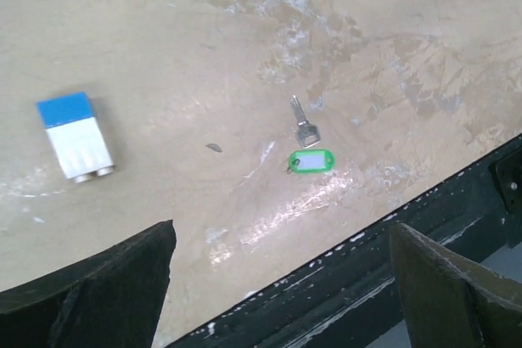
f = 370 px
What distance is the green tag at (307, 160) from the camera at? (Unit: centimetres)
approximately 36.6 cm
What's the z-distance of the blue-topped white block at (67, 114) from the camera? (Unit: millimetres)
approximately 260 mm
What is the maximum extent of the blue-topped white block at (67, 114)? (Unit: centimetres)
approximately 6.1 cm
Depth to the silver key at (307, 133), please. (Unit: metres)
approximately 0.368 m
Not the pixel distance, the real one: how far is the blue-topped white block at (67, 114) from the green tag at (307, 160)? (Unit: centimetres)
approximately 20.7 cm
